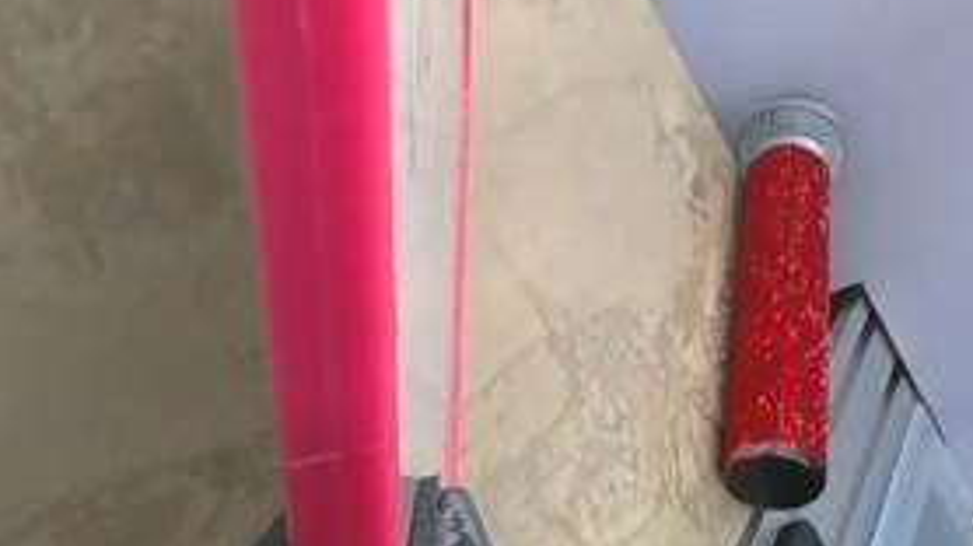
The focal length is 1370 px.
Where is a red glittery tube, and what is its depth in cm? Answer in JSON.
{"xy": [796, 141], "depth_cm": 64.9}
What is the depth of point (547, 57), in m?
0.543
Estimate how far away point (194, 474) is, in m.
0.323
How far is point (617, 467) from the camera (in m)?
0.477
